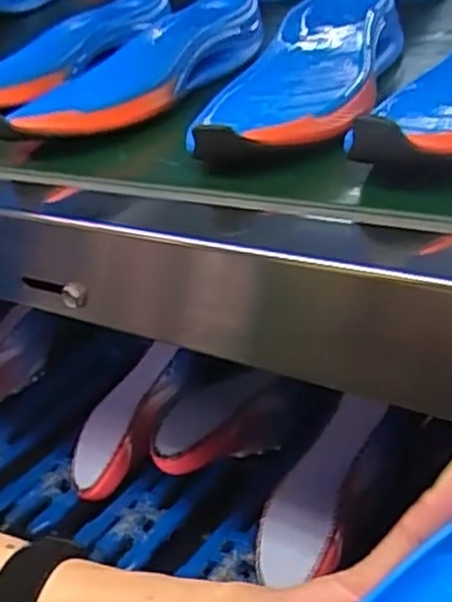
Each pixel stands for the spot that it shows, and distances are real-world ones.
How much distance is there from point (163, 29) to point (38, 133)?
0.185 metres

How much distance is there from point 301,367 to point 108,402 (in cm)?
53.9

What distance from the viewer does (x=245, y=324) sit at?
1.300 ft

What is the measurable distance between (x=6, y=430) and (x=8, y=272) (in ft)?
1.692

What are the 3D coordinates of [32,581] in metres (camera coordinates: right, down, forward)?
(-0.082, 0.118, 0.299)

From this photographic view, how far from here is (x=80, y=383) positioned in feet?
3.394

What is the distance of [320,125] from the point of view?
431mm

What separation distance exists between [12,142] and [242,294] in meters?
0.263

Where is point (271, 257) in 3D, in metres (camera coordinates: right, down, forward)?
(0.022, -0.020, 0.358)

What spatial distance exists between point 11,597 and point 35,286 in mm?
261

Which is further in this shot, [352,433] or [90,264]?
[352,433]

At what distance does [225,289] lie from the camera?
15.46 inches

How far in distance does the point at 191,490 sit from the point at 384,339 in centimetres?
52.3

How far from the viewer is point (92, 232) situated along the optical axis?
0.442 metres

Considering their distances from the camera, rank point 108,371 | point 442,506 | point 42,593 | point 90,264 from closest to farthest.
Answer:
point 442,506 < point 42,593 < point 90,264 < point 108,371

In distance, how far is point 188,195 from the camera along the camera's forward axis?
44.1 cm

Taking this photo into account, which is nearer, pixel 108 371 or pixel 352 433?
pixel 352 433

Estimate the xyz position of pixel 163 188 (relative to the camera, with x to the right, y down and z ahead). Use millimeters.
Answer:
(-36, -66, 459)

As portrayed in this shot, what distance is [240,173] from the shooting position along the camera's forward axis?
439mm

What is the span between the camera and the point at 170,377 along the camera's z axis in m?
0.877

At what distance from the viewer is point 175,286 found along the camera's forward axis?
0.417 meters

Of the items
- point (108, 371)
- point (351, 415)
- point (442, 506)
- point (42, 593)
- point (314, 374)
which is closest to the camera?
point (442, 506)

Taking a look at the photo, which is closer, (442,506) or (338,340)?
(442,506)
